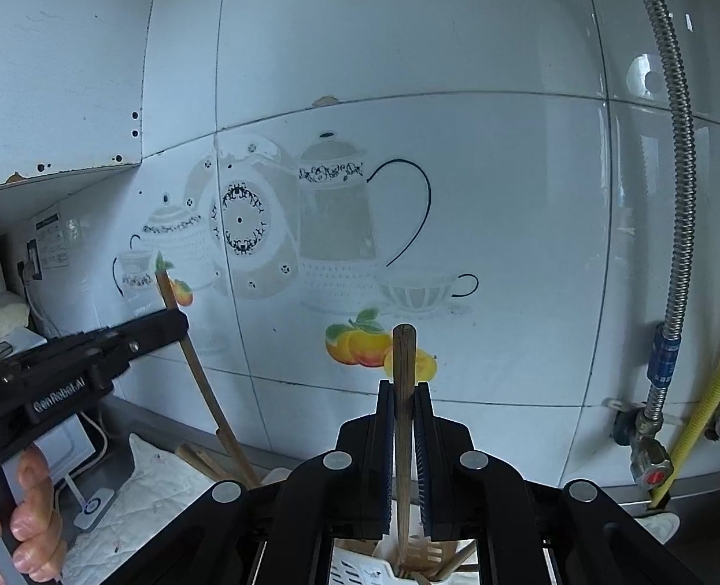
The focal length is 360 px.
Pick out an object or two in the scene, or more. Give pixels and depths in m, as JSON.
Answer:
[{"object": "white quilted mat", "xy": [151, 500], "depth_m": 0.421}]

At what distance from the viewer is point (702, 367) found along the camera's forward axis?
0.654 ft

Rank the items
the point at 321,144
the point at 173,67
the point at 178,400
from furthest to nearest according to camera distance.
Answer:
the point at 178,400 → the point at 173,67 → the point at 321,144

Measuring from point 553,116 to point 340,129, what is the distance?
159mm

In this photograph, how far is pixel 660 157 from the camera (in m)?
0.177

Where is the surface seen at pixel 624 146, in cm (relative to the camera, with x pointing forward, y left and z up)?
(18.6, -18.5, 10.8)

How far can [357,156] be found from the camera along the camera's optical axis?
25.9 centimetres

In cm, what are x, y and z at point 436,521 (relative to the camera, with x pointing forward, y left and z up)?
(5.9, -1.4, -4.6)

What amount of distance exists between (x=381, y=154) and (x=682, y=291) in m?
0.239

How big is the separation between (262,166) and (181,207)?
11.4 centimetres

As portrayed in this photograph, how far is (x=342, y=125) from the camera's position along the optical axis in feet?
0.837

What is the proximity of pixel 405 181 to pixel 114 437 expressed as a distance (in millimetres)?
728

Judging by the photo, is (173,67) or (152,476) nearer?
(173,67)

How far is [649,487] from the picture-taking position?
0.176 m

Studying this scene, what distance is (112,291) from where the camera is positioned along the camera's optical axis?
425 millimetres

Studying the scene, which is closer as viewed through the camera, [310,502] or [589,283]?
[310,502]

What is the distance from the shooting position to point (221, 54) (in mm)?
269

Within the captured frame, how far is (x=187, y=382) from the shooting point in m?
0.416
